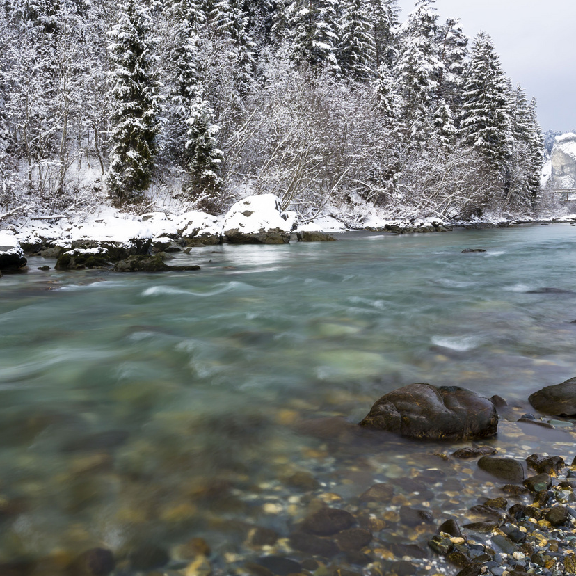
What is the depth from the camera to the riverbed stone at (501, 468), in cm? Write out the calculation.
Edges: (478, 459), (525, 476)
Real span across the line of sight ≈ 30.1 cm
Apparent span = √((525 - 478)² + (476 - 459)²) = 50 px
Focal length ≈ 560 px
Depth = focal length · real span / apparent span = 560 · 30.1 / 50 = 337.1 cm
